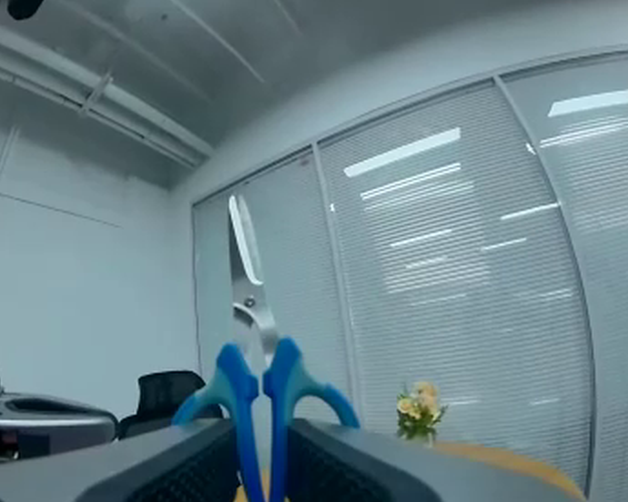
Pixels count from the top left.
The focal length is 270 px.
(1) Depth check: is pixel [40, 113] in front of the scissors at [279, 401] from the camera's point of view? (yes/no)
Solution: No.
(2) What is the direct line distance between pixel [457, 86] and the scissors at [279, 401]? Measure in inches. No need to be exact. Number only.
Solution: 71
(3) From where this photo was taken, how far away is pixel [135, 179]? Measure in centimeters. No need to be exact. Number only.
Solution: 192
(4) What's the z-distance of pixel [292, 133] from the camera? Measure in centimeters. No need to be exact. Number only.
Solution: 180
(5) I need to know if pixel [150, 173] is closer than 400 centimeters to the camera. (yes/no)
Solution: Yes.
